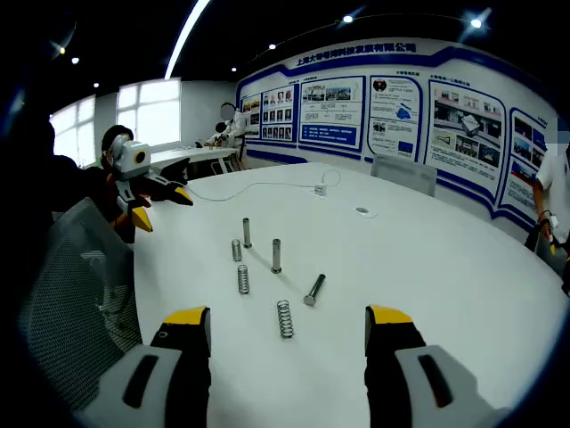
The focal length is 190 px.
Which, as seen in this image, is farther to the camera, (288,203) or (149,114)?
(149,114)

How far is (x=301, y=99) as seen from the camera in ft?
8.466

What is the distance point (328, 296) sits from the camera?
0.253 meters

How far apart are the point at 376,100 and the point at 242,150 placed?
189.3 cm

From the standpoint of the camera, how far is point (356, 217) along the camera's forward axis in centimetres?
50.2

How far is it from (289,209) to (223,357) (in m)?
0.415

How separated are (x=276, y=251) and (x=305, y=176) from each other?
68.2 centimetres

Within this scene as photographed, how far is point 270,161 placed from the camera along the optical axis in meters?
3.754

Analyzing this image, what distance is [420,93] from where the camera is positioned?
1286mm

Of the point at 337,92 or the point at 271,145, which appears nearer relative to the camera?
the point at 337,92

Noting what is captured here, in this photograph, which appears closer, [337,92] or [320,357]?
[320,357]

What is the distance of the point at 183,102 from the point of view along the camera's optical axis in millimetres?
3178

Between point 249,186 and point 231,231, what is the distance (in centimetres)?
34.7

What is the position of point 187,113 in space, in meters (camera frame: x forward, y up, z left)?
(3.380, 2.467, 2.339)

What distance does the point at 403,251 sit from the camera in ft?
1.166

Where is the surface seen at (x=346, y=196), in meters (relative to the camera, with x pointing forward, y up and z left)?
(0.652, 0.086, -0.209)

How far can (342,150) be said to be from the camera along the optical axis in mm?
2398
